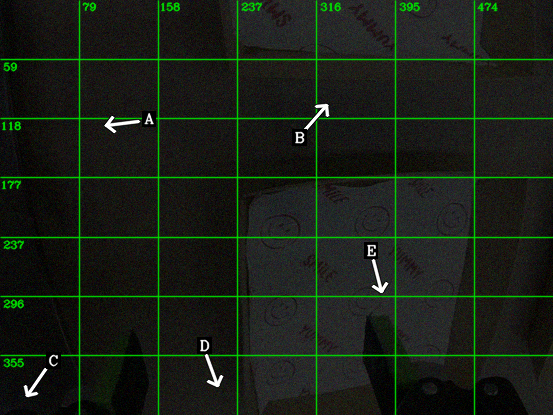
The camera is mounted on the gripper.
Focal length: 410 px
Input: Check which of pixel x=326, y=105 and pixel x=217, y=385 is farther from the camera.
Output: pixel x=217, y=385
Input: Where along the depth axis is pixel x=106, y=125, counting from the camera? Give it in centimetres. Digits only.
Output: 15.9
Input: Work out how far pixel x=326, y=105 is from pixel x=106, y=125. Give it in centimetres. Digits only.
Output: 9.4
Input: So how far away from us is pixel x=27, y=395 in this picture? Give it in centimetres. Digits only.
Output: 19.8
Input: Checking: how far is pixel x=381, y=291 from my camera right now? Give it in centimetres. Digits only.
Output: 20.7
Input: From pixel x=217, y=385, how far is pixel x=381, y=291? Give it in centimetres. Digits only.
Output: 10.4
